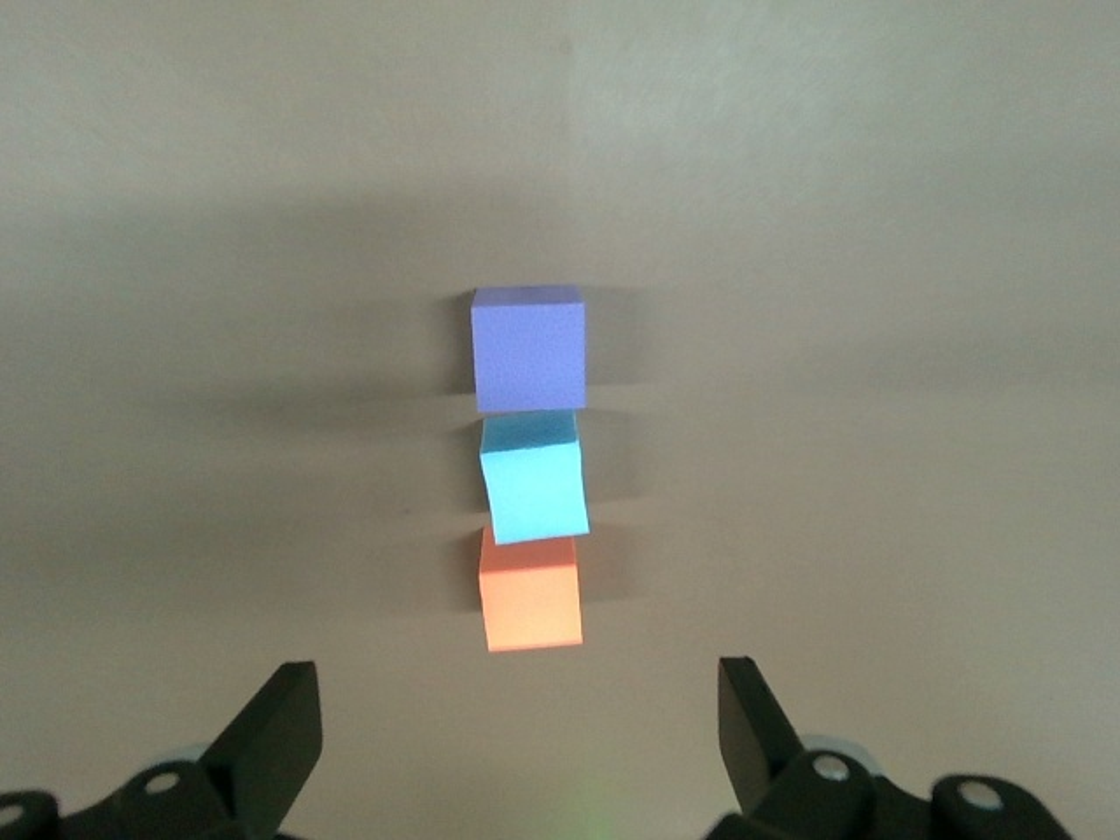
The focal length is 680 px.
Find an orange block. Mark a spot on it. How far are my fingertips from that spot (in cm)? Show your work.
Where the fingertips would meet: at (519, 669), depth ≈ 16.4 cm
Orange block: at (527, 578), depth ≈ 42.2 cm
Ahead = object depth - fingertip depth = 42.2 - 16.4 = 25.8 cm
Right of the fingertips ≈ -1.2 cm
Down from the fingertips ≈ 3.7 cm
Straight-line distance = sqrt(ahead^2 + right^2 + down^2) = sqrt(25.8^2 + (-1.2)^2 + 3.7^2) = 26.1 cm
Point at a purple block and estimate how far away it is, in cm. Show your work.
Position in the image: (531, 328)
Edges: (475, 351), (583, 346)
Size in pixels = sqrt((583 - 475)^2 + (351 - 346)^2) = 108 px
Real size ≈ 5.8 cm
Distance from the camera = focal length * real size / size in pixels = 680 * 5.8 / 108 = 36.5 cm
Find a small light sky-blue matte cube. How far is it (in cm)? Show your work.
Position in the image: (531, 455)
Edges: (485, 481), (582, 469)
Size in pixels = sqrt((582 - 485)^2 + (481 - 469)^2) = 98 px
Real size ≈ 5.7 cm
Distance from the camera = focal length * real size / size in pixels = 680 * 5.7 / 98 = 39.6 cm
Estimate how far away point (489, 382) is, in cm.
37.0
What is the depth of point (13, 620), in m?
0.481
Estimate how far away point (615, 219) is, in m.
0.397
